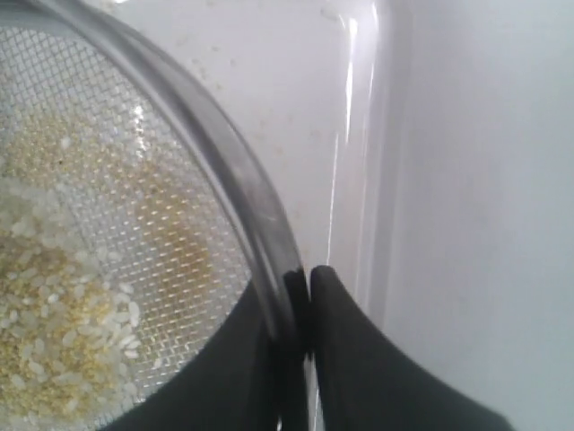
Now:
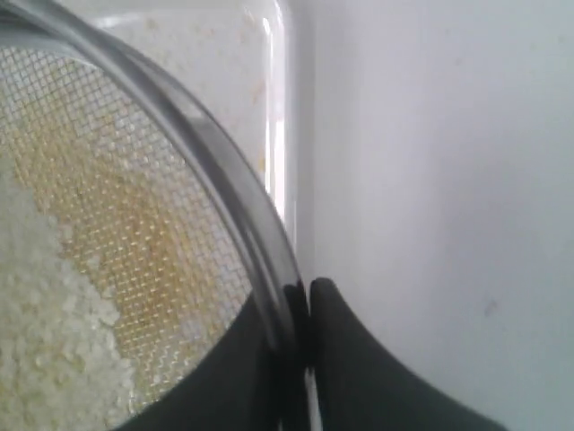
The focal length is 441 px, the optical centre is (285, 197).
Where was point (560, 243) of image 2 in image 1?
out of view
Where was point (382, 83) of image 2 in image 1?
[485, 108]
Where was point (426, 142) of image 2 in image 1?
[533, 187]
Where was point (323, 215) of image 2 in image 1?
[395, 262]
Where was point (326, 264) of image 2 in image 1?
[394, 318]
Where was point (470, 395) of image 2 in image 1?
out of view
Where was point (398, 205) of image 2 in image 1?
[490, 259]
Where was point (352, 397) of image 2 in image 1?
on the gripper
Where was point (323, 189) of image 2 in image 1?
[398, 232]
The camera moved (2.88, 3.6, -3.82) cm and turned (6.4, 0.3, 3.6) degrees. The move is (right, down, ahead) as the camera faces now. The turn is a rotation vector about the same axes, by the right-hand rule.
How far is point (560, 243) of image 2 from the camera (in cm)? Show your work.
Same point in image 1: out of view, so can't triangulate
Depth ≈ 20.2 cm
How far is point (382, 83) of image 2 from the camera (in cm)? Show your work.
Same point in image 1: (485, 108)
Lens distortion: small
With the camera's turn undone = (485, 108) rotated by (-6.4, -0.3, -3.6) degrees = (474, 146)
Disparity in x = 474 − 382 = 92 px
Pixels from centre = 474 − 285 = 189 px
Depth = (focal length × move right − pixels from centre × move ahead) ÷ disparity = (441 × 2.88 − 189 × (-3.82)) ÷ 92 = (1270.08 − (-721.98)) ÷ 92 = 1992.06 ÷ 92 = 21.7 cm
